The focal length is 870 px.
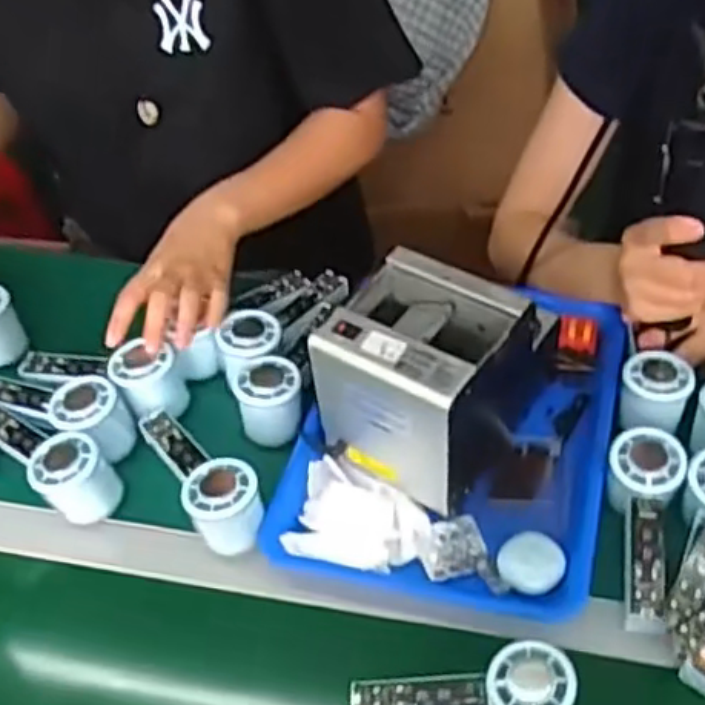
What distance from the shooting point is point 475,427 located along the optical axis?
720 millimetres

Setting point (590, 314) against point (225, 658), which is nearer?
point (590, 314)

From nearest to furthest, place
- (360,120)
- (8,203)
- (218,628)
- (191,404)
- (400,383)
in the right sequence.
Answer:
(400,383), (191,404), (360,120), (218,628), (8,203)

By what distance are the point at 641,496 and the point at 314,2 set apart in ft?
1.733

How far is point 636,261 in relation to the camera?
25.02 inches

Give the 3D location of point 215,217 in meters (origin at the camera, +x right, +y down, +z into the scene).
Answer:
(-0.123, -0.121, 0.814)

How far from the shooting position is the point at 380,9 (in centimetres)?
83.0

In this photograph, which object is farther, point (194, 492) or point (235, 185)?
point (235, 185)

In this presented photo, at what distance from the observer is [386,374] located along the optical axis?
2.002 ft

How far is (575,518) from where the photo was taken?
663 mm

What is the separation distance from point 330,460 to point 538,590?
20.4 centimetres

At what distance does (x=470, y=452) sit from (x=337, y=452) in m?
0.112

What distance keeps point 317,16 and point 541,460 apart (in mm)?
456

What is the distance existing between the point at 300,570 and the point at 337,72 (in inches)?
19.28

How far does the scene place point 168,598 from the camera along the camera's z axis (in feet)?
3.445

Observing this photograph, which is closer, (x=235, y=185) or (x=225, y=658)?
(x=235, y=185)

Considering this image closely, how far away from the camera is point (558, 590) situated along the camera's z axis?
2.036ft

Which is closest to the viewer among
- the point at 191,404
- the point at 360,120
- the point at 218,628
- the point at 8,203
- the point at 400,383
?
the point at 400,383

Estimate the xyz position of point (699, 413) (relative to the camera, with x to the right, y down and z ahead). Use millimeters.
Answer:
(279, 49, 678)

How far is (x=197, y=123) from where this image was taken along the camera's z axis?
35.15 inches

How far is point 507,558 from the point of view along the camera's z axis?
0.646 metres

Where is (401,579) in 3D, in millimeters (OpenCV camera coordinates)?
(38, 176, 658)
